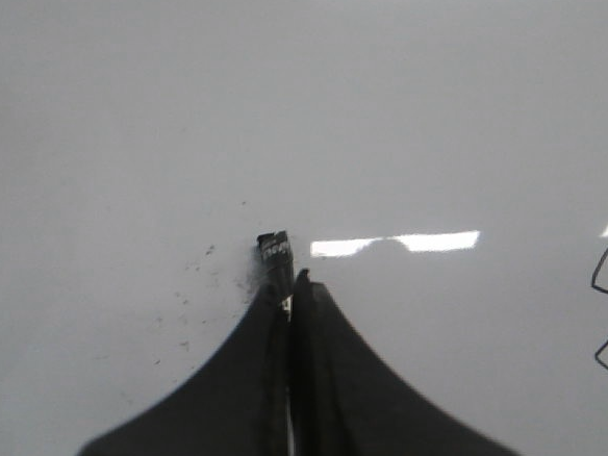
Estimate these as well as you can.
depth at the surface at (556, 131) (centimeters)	38
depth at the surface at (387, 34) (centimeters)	37
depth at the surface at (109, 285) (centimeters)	35
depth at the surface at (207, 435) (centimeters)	6
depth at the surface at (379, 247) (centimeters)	36
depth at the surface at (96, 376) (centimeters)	35
